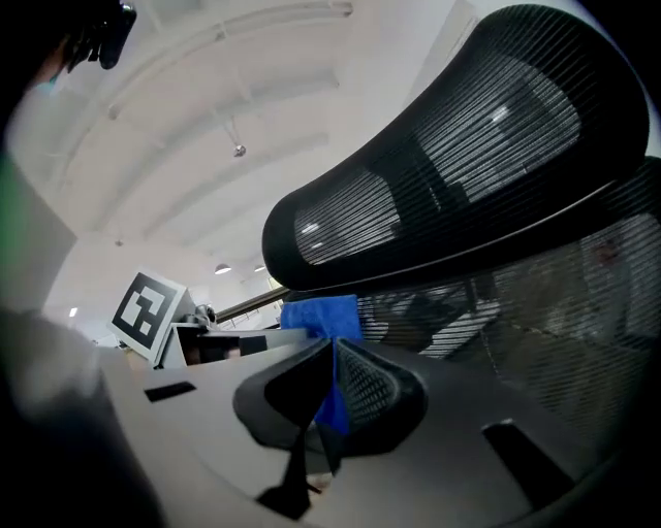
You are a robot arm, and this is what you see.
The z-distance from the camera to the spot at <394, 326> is 0.5 ft.
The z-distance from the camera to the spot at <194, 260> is 14.7 ft.
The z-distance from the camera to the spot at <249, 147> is 7.7 ft.
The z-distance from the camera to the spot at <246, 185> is 10.5 ft.
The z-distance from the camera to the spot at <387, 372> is 0.2 ft.
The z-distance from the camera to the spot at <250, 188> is 11.0 ft.
